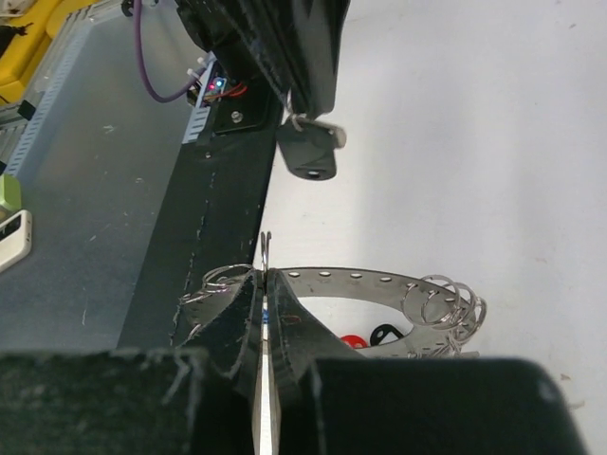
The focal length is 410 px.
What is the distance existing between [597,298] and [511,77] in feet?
0.674

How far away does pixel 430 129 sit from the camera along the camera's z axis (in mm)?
381

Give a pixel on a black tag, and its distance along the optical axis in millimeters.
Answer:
(310, 154), 157 millimeters

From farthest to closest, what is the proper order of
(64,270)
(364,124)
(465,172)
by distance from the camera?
(64,270) → (364,124) → (465,172)

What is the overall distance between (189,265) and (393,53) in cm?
30.8

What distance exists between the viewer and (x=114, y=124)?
0.577 m

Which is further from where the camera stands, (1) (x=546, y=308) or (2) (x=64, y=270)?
(2) (x=64, y=270)

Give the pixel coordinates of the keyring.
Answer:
(360, 279)

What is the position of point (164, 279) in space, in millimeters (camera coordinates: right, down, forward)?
(-142, 53, 405)

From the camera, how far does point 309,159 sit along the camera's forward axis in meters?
0.159

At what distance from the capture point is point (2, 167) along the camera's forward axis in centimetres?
63.4

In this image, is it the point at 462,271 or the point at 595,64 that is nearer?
the point at 462,271

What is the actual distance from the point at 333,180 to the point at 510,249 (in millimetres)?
160

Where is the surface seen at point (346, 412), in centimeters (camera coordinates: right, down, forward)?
(0.3, 1.4, 3.0)

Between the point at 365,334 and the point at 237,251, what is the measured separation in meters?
0.146

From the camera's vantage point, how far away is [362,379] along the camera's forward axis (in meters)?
0.032

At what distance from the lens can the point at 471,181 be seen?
1.124 ft

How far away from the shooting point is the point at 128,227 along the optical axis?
0.462m

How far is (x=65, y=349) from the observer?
1.342 feet
